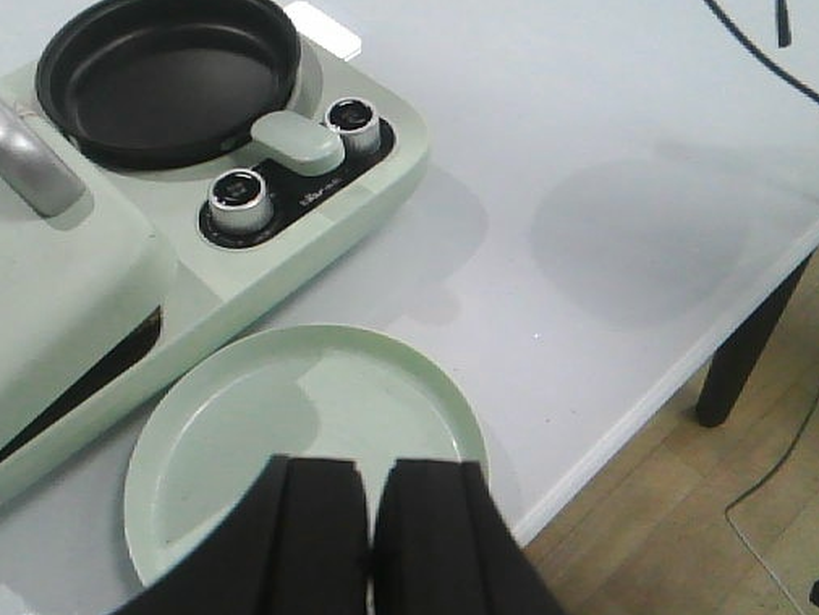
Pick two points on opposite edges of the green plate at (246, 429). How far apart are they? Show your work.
True size ≈ 17.6 cm
Opposite edges: (127, 480), (458, 390)
Size in pixels = √((458 - 127)² + (480 - 390)²) = 343 px
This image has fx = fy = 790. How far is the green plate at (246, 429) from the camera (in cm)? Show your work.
Depth = focal length · true size / size in pixels = 790 · 17.6 / 343 = 40.5 cm
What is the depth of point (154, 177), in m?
0.467
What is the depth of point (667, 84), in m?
0.576
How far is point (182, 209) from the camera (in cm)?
45.1
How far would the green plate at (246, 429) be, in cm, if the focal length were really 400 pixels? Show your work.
Depth = focal length · true size / size in pixels = 400 · 17.6 / 343 = 20.5 cm
